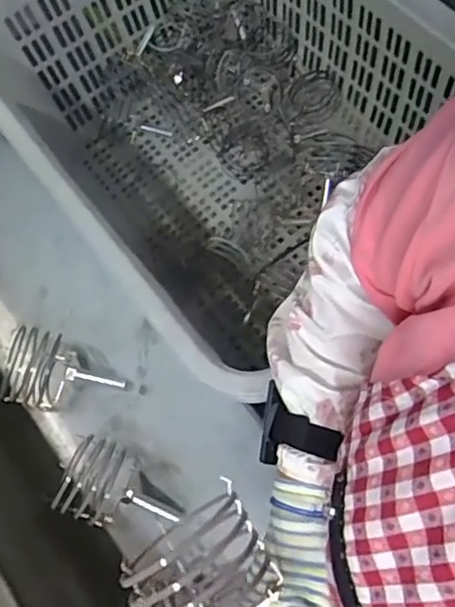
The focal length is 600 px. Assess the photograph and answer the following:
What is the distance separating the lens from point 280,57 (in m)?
1.120

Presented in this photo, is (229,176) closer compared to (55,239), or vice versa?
(55,239)

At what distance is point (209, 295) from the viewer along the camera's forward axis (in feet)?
3.685

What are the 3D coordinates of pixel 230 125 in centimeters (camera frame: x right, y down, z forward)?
(0.6, -36.5, 119.8)

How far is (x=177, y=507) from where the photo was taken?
75.8 centimetres

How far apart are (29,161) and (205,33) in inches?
20.79

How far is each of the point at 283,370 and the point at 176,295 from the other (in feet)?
2.285

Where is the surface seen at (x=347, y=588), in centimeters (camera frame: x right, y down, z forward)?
(6.3, 14.5, 32.4)

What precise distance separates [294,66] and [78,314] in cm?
63.2

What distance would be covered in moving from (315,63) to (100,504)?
0.822 m

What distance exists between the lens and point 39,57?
1071 mm

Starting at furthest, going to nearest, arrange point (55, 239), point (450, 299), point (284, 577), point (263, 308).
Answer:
point (263, 308) → point (55, 239) → point (284, 577) → point (450, 299)

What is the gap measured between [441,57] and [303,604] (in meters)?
0.692

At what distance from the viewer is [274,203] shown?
115.8 cm

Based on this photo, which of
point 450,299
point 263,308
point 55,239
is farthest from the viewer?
point 263,308

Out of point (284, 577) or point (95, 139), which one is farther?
point (95, 139)

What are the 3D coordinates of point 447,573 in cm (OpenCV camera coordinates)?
(9.5, 11.5, 26.6)

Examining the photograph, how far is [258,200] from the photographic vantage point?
1.143 metres

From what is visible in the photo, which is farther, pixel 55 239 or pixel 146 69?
pixel 146 69

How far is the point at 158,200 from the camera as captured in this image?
1.203m

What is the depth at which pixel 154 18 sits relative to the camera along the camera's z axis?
1128 mm

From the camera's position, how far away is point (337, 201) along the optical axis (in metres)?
0.414

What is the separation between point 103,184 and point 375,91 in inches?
23.13
